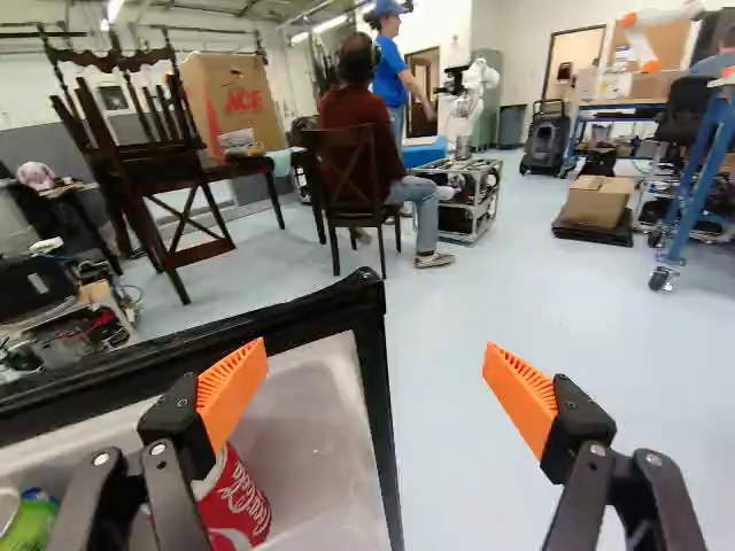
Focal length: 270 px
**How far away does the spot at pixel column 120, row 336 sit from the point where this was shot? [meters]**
Around 1.303 m.

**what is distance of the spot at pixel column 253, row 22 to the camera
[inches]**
Around 244.6 in.

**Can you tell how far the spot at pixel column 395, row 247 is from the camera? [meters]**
Around 2.261 m.

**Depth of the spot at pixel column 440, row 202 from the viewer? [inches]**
Around 82.9 in.

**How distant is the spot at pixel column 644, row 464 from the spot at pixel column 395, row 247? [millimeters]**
Around 2199 mm.

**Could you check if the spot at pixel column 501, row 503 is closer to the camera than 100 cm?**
Yes.

